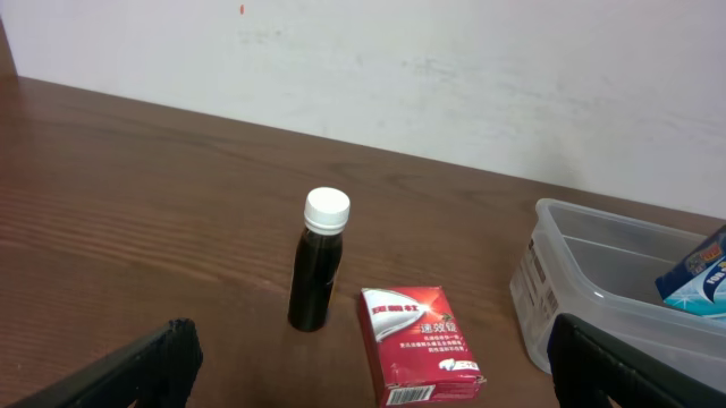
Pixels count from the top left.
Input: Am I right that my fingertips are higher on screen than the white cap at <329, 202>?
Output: No
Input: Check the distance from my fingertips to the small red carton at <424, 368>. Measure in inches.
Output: 6.7
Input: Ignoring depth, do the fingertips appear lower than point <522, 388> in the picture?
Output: No
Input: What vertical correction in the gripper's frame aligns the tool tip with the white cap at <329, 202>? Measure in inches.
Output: 1.2 down
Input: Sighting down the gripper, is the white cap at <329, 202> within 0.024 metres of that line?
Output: No
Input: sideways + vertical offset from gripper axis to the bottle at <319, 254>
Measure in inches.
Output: 1.2 left and 2.7 down
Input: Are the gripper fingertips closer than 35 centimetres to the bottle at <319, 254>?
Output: Yes
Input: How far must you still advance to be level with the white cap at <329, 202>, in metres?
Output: 0.144
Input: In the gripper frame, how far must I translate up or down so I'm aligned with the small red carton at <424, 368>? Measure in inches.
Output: 5.2 down
